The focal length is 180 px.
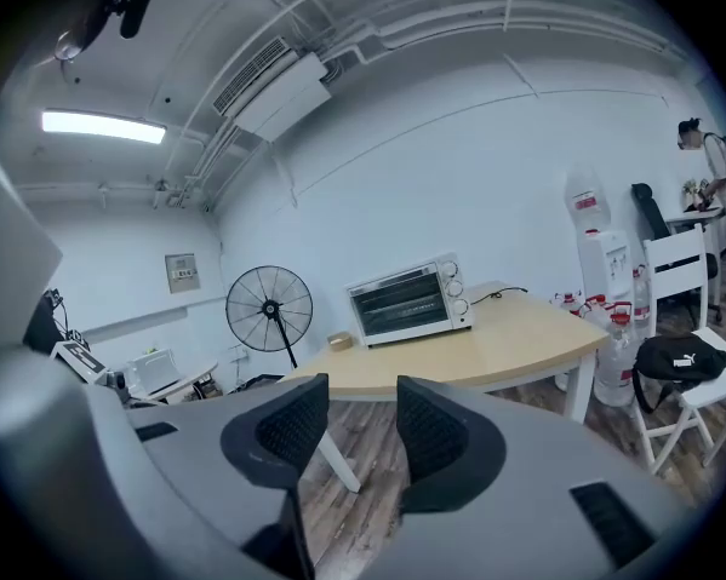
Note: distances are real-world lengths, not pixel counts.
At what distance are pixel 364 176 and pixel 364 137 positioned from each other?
0.424m

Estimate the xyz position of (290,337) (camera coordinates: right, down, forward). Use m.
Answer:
(-0.699, 0.457, 1.666)

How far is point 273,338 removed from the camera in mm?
1596

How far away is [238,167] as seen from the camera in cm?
196.0

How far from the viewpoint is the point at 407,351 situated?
0.588m

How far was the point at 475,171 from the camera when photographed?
112.4 cm

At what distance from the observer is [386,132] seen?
1346 millimetres

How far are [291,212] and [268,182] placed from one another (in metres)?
0.657

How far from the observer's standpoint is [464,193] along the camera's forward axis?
118.8cm

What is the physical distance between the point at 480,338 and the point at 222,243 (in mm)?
3496

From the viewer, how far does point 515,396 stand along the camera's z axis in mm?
933

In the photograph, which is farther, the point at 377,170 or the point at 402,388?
the point at 377,170

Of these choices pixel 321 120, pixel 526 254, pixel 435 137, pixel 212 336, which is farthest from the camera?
pixel 212 336

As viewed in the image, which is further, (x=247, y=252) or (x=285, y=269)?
(x=247, y=252)

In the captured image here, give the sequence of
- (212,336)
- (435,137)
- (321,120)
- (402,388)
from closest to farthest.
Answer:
(402,388)
(435,137)
(321,120)
(212,336)

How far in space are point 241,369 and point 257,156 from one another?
125.51 inches

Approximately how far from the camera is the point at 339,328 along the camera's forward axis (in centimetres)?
178.6

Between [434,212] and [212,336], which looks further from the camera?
[212,336]

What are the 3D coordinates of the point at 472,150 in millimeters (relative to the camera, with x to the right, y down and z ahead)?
(861, -1091, 1103)

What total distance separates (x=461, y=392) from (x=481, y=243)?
56.98 inches

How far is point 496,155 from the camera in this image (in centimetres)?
103.5

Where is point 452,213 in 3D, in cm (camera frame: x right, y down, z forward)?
(68.1, -57.7, 124.7)

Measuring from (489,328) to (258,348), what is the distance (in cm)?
172.5
